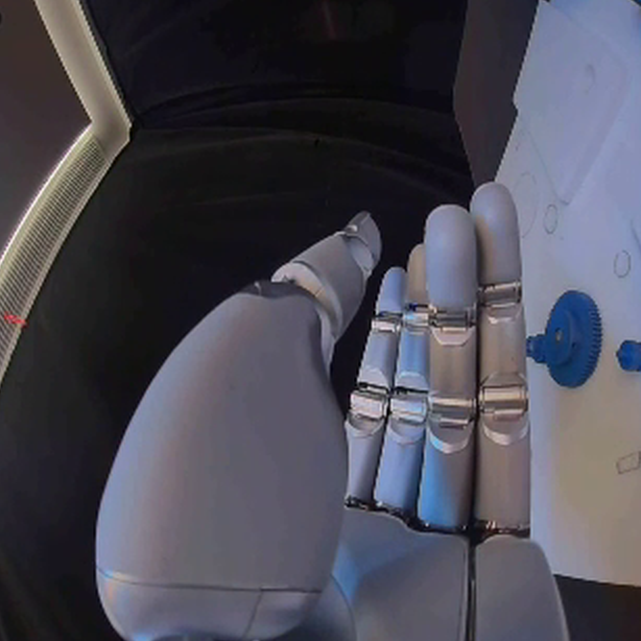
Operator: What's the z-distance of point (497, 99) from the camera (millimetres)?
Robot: 324 mm
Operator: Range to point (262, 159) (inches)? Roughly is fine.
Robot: 37 in
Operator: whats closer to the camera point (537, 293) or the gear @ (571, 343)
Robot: The gear @ (571, 343)
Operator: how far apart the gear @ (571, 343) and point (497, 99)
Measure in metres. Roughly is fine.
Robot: 0.33 m
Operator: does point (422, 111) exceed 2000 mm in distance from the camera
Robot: No
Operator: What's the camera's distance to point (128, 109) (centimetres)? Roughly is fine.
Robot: 131 cm
